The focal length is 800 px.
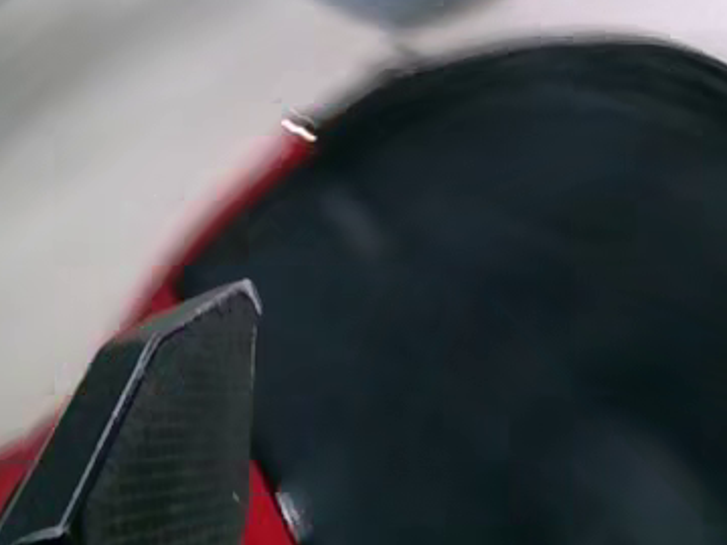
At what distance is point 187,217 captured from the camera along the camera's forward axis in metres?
0.225

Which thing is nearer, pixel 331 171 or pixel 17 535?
pixel 17 535

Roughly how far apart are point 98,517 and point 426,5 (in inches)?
8.51

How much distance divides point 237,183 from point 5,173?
0.260 ft

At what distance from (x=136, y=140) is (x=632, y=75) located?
147mm

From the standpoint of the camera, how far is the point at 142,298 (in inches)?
8.46

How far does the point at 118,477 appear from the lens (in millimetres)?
68

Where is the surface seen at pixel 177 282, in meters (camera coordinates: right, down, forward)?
(-0.048, 0.002, 0.211)

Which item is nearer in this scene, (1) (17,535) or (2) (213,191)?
(1) (17,535)

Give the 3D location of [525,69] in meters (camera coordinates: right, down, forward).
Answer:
(0.046, -0.057, 0.221)

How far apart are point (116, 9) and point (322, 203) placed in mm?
125

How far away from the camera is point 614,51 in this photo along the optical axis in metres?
0.218

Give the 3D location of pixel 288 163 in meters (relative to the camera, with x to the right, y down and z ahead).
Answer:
(-0.020, -0.030, 0.222)

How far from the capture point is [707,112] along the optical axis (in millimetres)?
200

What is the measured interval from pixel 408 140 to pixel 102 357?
148mm

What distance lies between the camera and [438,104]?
0.722ft

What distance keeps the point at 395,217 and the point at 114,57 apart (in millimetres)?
125

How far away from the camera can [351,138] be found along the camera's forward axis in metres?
0.221

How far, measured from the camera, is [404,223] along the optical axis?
8.01 inches

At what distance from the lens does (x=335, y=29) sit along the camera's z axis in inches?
9.92
